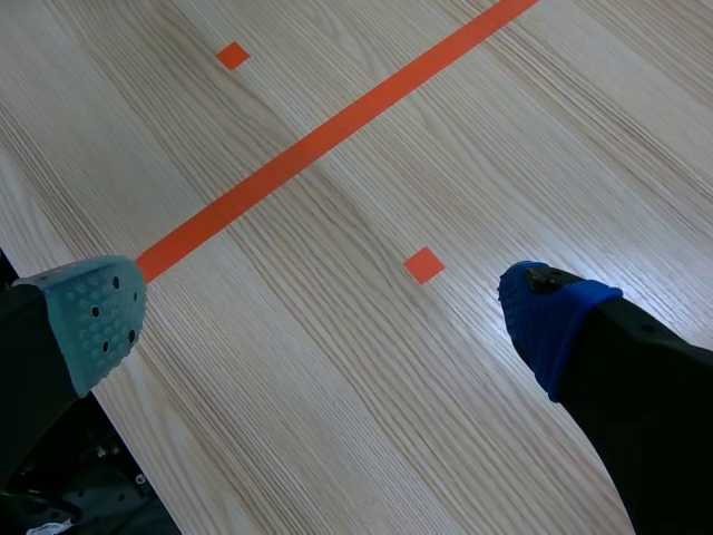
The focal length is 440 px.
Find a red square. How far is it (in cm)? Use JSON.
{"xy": [425, 266], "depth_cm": 28.5}
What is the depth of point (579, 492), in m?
0.25
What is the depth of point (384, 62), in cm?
33.0
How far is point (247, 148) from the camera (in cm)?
30.9
